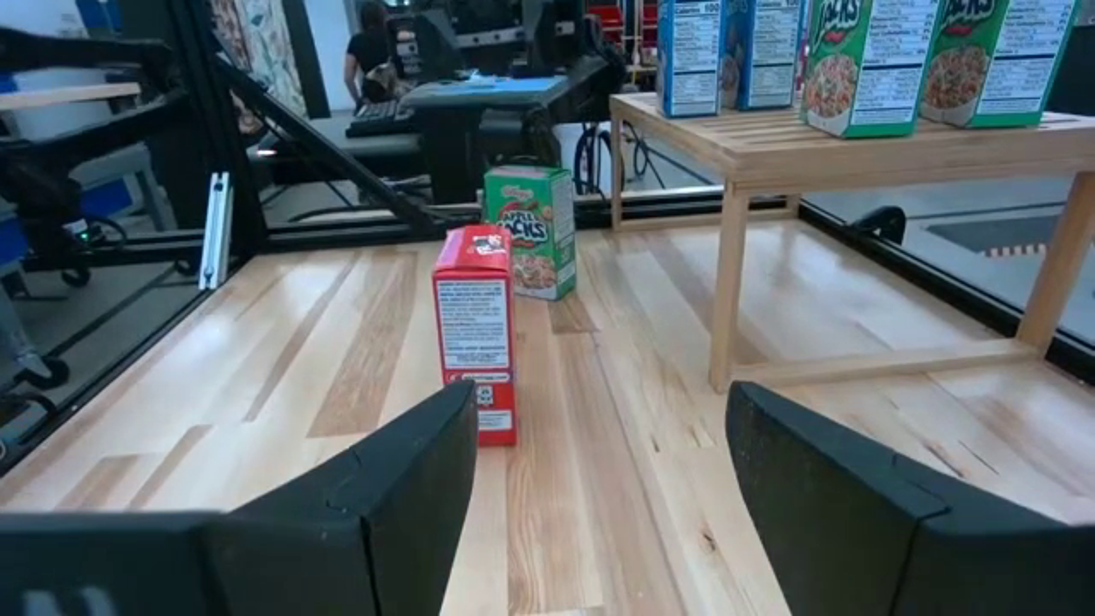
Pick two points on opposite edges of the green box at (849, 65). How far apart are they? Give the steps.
Physical span ≈ 7.5 cm
Opposite edges: (805, 61), (925, 72)
Span in pixels = √((925 − 805)² + (72 − 61)²) = 121 px
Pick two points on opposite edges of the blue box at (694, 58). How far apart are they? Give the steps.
Physical span ≈ 4.7 cm
Opposite edges: (659, 58), (719, 59)
Span in pixels = √((719 − 659)² + (59 − 58)²) = 60 px
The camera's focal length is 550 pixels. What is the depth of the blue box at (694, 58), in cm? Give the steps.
Depth = focal length × physical span / span in pixels = 550 × 4.7 / 60 = 43.1 cm
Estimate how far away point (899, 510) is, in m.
0.059
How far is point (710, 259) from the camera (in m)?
0.636
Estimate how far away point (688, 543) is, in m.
0.282
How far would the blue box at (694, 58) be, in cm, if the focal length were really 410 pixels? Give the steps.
Depth = focal length × physical span / span in pixels = 410 × 4.7 / 60 = 32.1 cm
